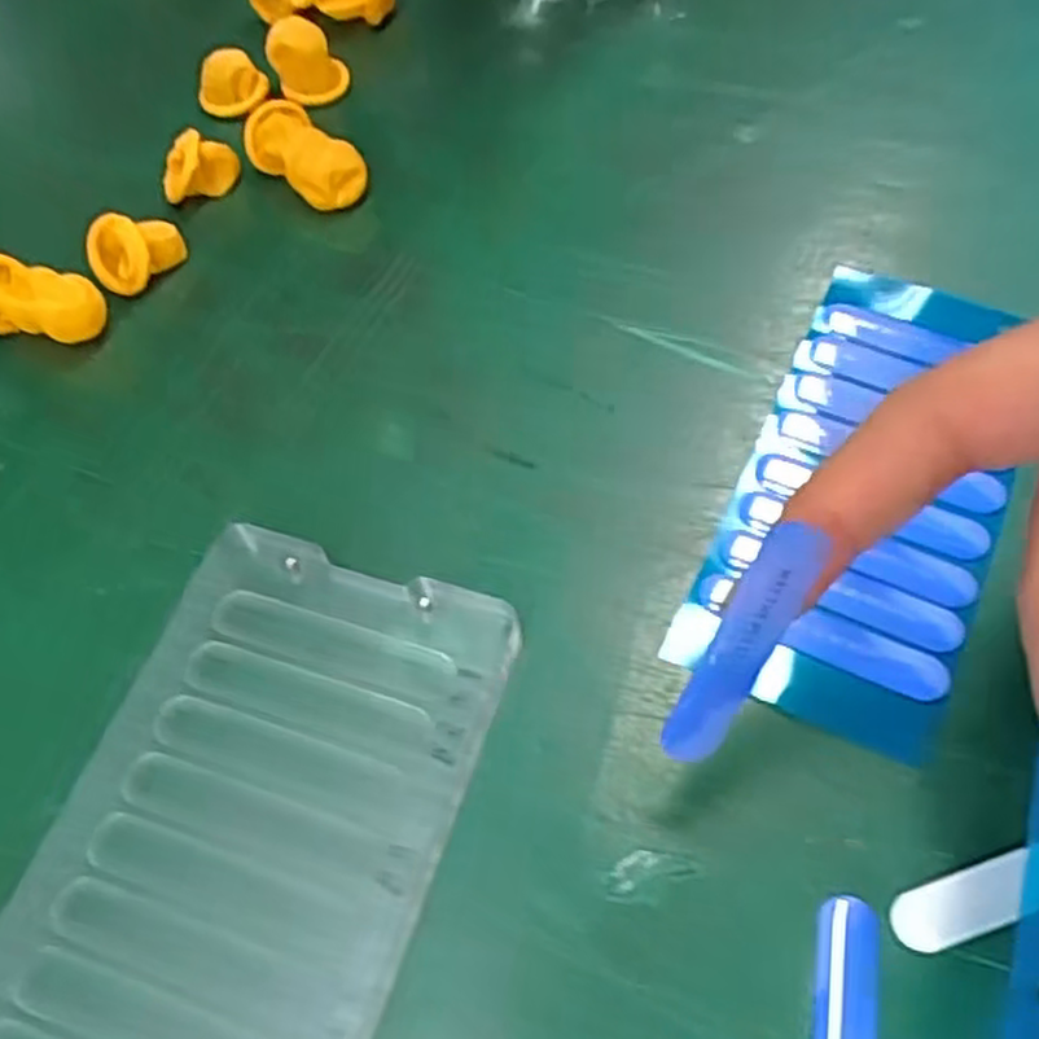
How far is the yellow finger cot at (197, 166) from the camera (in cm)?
27.5
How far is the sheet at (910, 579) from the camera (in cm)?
21.8
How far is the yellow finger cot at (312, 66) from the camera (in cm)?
29.0
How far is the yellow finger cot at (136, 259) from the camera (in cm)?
25.7
